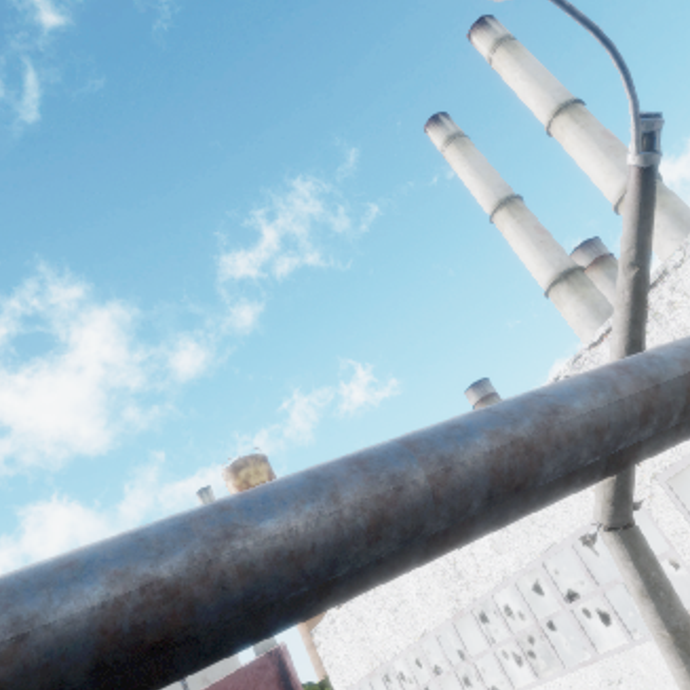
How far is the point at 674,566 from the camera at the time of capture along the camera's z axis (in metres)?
21.3

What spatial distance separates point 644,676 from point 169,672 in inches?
554

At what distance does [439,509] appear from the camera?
12.3 ft

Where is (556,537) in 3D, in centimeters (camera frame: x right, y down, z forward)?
(491, 446, 1601)

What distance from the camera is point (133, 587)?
2953mm

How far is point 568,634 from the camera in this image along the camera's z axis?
26115 millimetres

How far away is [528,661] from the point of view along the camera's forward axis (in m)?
18.0

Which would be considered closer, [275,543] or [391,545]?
[275,543]

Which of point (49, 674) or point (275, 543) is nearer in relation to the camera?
point (49, 674)

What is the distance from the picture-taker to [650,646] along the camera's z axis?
1434cm

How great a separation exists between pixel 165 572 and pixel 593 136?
121 feet

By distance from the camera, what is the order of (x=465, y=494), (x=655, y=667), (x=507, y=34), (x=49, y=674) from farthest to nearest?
(x=507, y=34), (x=655, y=667), (x=465, y=494), (x=49, y=674)

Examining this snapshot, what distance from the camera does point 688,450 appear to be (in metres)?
12.5

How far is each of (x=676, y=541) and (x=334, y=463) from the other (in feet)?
38.9

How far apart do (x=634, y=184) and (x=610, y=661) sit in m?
13.1

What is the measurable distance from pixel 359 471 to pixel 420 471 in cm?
35

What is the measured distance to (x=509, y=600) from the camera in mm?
34755

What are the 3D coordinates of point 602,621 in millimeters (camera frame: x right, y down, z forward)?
(9750, 10463, 26213)

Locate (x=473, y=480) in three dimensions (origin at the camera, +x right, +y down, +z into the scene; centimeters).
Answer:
(72, 76, 386)

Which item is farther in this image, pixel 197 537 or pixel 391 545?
pixel 391 545

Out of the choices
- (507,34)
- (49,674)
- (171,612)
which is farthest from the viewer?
(507,34)

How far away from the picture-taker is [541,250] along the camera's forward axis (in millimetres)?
39747

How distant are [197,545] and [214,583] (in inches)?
7.3
